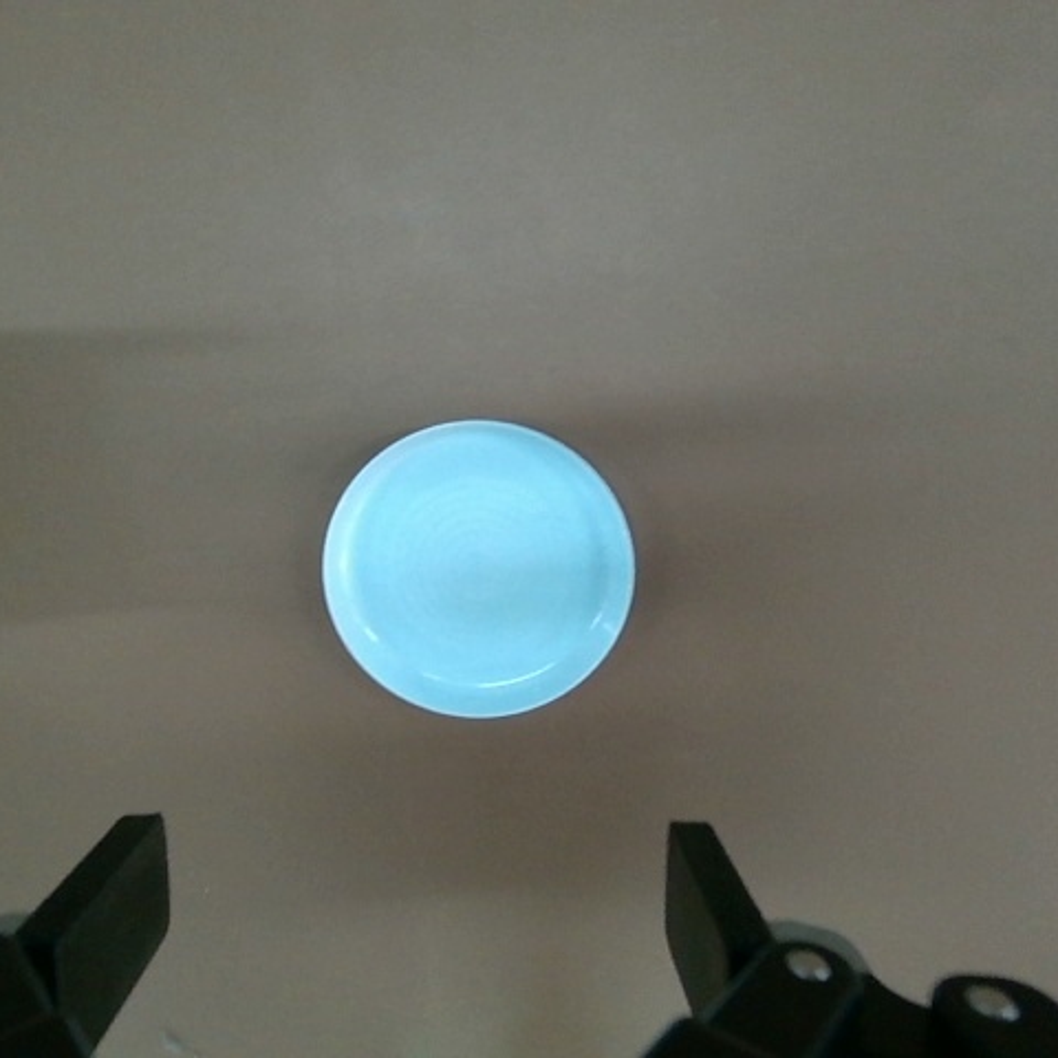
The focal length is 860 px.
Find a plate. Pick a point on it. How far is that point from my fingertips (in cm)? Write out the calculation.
Where the fingertips would meet: pixel (425, 842), depth ≈ 16.4 cm
Plate: pixel (479, 545), depth ≈ 52.8 cm
Ahead = object depth - fingertip depth = 52.8 - 16.4 = 36.4 cm
Right of the fingertips ≈ 0.9 cm
Down from the fingertips ≈ -5.2 cm
Straight-line distance = √(ahead² + right² + down²) = √(36.4² + 0.9² + (-5.2)²) = 36.8 cm
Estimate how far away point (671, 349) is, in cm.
49.4
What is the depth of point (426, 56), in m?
0.46
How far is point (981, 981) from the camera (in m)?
0.10
